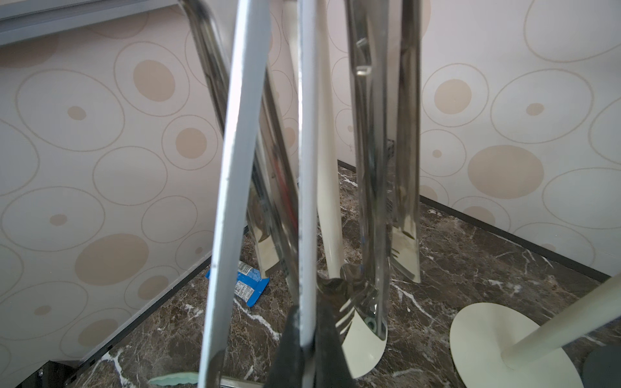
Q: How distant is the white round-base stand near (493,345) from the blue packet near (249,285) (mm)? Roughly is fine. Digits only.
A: 389
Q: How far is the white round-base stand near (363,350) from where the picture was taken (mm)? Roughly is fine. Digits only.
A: 324
